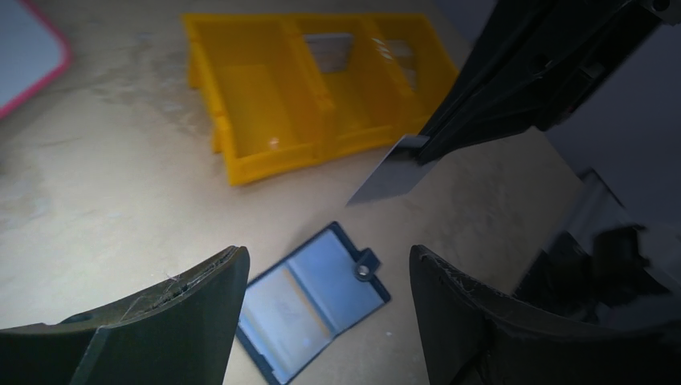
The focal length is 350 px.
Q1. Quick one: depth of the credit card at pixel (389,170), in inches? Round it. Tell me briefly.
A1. Somewhere near 8 inches.

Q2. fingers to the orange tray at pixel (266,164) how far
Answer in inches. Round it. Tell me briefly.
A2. 10 inches.

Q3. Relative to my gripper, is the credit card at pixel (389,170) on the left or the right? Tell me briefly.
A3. Right, judging by the image.

